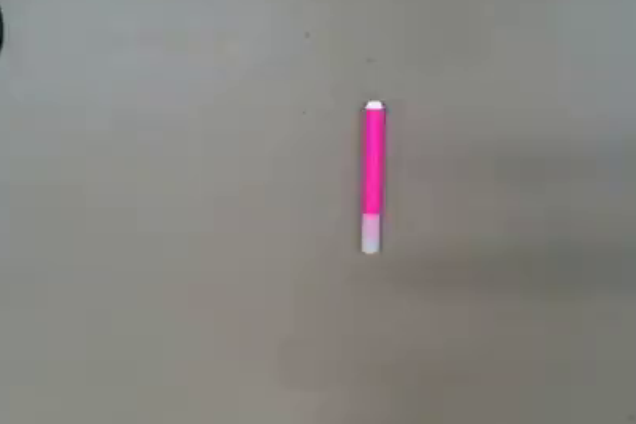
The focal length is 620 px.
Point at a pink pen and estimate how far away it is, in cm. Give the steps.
Location: (373, 109)
Edge pixels: (371, 252), (375, 101)
Span in the image = √((375 - 371)² + (252 - 101)²) = 151 px
Physical span ≈ 13.3 cm
Distance = focal length · physical span / span in the image = 620 · 13.3 / 151 = 54.6 cm
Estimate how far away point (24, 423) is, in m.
0.63
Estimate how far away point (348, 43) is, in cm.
52.4
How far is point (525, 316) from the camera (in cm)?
57.6
